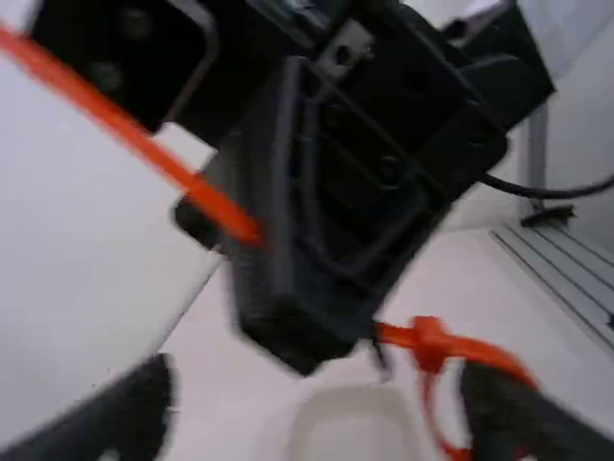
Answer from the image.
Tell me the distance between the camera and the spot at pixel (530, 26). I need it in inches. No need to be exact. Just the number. 8
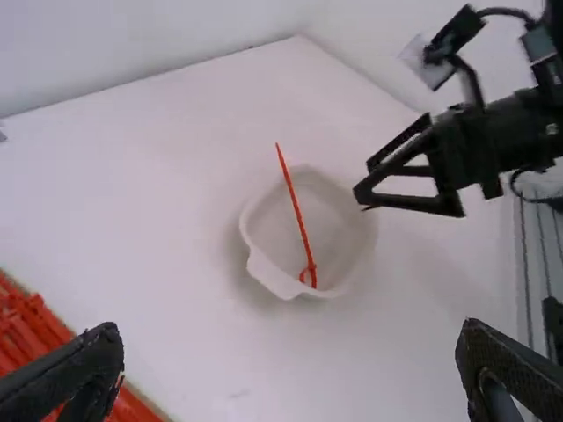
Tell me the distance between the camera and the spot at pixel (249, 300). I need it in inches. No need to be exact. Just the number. 14
